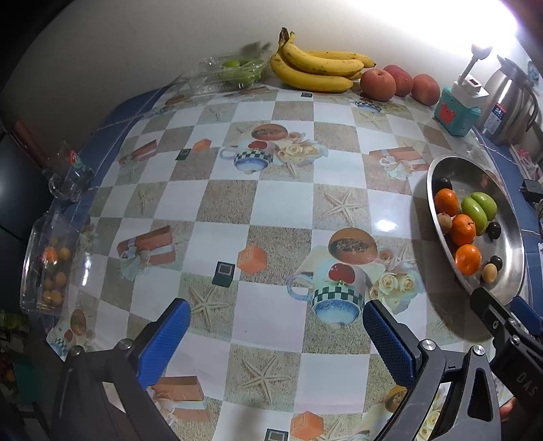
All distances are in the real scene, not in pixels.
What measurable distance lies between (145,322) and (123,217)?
15.9cm

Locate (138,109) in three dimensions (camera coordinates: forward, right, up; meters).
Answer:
(0.389, -0.365, 0.346)

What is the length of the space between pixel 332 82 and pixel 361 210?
0.271 metres

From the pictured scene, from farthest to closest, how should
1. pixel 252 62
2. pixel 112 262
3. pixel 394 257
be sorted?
pixel 252 62 > pixel 112 262 > pixel 394 257

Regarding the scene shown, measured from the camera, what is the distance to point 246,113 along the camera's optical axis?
304 mm

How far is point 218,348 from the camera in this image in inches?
6.91

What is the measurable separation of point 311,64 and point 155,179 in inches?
13.40

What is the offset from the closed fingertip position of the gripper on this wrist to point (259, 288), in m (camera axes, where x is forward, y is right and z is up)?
(0.065, -0.015, -0.012)

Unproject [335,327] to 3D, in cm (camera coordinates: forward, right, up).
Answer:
(17.5, 5.6, -8.2)

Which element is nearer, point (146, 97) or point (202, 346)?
point (202, 346)

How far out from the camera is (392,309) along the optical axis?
0.176 m

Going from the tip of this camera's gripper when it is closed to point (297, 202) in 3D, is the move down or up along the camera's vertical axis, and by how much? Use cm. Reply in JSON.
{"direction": "up", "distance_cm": 7.6}

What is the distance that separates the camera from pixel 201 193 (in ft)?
0.812

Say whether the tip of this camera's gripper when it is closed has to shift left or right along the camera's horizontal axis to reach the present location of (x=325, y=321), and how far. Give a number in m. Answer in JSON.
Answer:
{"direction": "right", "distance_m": 0.047}

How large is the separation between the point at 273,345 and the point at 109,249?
25.4 centimetres

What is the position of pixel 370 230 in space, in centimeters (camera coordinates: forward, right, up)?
(21.1, 10.4, 0.9)

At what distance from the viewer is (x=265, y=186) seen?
0.243 metres

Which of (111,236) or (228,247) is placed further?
(111,236)

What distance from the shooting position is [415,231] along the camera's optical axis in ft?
0.672

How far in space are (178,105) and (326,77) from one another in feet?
1.015

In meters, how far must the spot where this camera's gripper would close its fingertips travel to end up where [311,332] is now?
0.076

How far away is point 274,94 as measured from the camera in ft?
1.060

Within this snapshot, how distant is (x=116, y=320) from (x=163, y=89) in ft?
1.920

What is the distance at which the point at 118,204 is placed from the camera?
0.849ft

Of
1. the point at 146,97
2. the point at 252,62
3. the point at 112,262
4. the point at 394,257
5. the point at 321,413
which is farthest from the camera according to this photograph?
the point at 146,97

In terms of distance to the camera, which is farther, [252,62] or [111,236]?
[252,62]

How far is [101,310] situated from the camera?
19.5 centimetres
